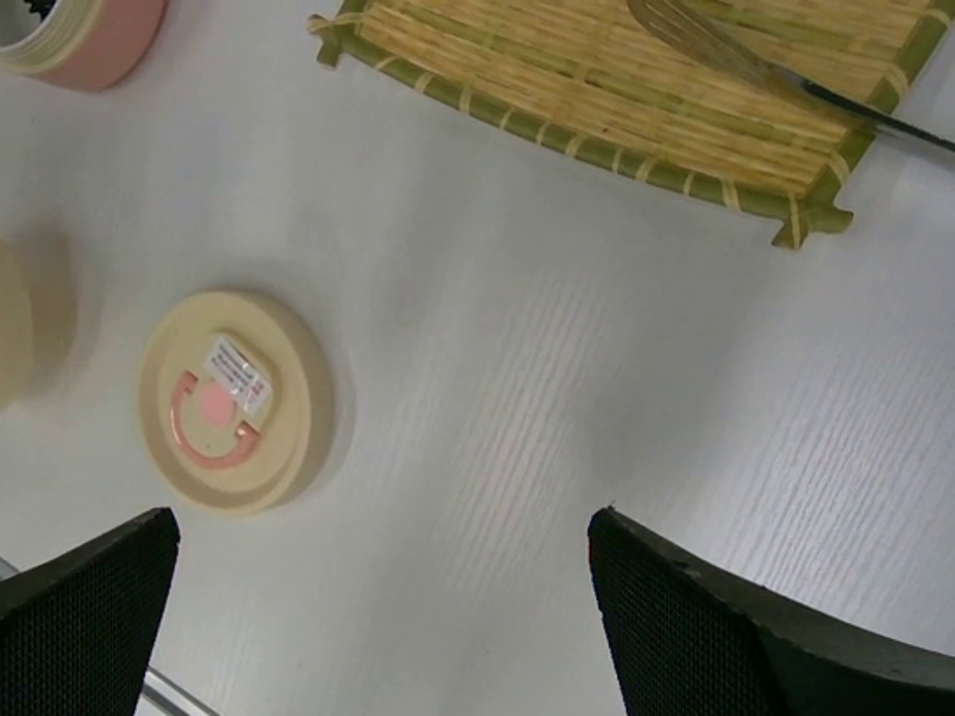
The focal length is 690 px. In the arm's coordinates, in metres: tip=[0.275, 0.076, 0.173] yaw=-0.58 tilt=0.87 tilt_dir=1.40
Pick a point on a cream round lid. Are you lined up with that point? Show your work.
Cream round lid: pixel (233, 375)
Spot straight below the gripper: (539, 441)
Gap right in the image ≈ -0.149 m
Gap up in the image ≈ 0.025 m
Image right, in the arm's axes = (cos(yaw), sin(yaw)) = (cos(-0.58), sin(-0.58)) = (0.836, -0.548)
Image up, in the arm's axes = (-sin(yaw), cos(yaw)) = (0.548, 0.836)
Move = gap right · image right + gap up · image up = -0.149 · (0.836, -0.548) + 0.025 · (0.548, 0.836) = (-0.111, 0.103) m
Goal = tip + move = (0.275, 0.076) + (-0.111, 0.103) = (0.164, 0.179) m
Distance to move = √((-0.111)² + 0.103²) = 0.151 m
Lined up (within 0.02 m)? 0.151 ≥ 0.02, so no
